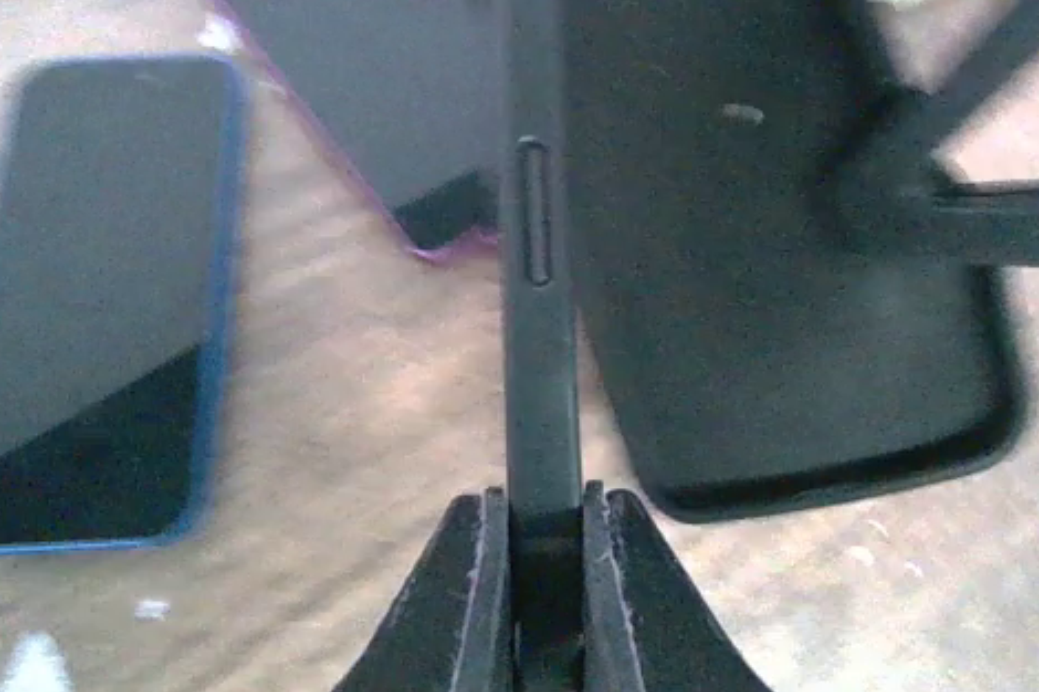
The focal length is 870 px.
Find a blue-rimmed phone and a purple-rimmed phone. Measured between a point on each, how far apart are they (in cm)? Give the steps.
Blue-rimmed phone: pixel (91, 301), depth ≈ 24.2 cm
Purple-rimmed phone: pixel (357, 47), depth ≈ 28.2 cm
Difference in the image plane ≈ 10.3 cm
Depth difference = 28.2 - 24.2 = 4.0 cm
Distance = √(difference in the image plane² + depth difference²) = √(10.3² + 4.0²) = 11.0 cm
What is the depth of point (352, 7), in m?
0.288
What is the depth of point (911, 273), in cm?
14.9
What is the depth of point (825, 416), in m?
0.157
